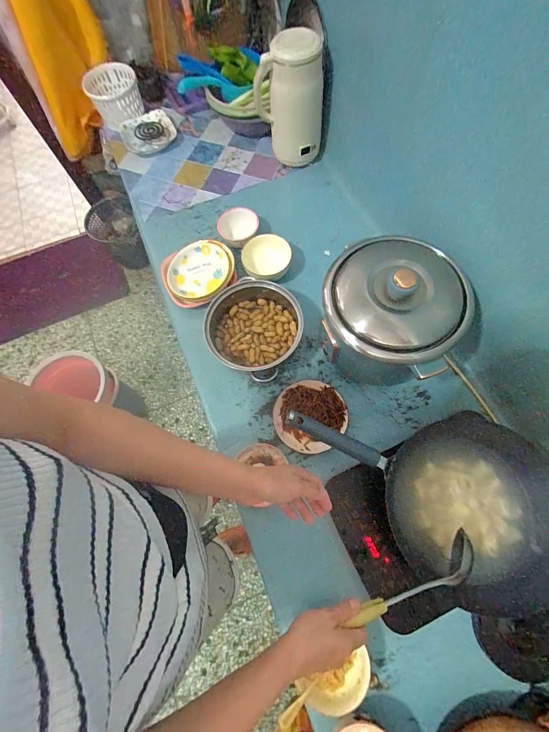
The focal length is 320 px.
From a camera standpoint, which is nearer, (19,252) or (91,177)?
(91,177)

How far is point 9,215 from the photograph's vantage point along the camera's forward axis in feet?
5.85

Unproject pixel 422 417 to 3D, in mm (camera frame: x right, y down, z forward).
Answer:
(350, 122, 746)

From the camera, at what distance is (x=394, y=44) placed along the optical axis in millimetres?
716

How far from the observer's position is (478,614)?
585 mm

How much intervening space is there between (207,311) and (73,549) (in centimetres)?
66.0

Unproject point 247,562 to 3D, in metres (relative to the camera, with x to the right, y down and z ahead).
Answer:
(-0.101, 0.721, 1.164)

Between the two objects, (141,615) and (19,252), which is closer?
(141,615)

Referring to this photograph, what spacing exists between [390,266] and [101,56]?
122.1 centimetres

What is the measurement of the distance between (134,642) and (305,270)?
85.4cm

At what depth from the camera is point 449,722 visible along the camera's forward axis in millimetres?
558

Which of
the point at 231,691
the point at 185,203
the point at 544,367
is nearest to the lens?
the point at 231,691

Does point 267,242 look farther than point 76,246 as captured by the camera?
No

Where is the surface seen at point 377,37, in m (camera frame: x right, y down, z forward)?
(0.241, -0.768, 0.740)

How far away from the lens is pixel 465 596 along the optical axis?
1.868 feet

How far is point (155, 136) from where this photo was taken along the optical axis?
3.508ft

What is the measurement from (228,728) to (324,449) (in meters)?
0.48

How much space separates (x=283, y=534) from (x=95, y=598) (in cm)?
49.9

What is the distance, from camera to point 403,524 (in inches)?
24.62

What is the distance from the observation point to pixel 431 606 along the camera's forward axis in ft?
1.92

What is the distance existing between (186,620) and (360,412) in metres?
0.53

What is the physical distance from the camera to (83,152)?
3.924ft

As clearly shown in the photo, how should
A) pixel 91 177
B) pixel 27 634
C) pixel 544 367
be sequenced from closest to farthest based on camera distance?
pixel 27 634 < pixel 544 367 < pixel 91 177
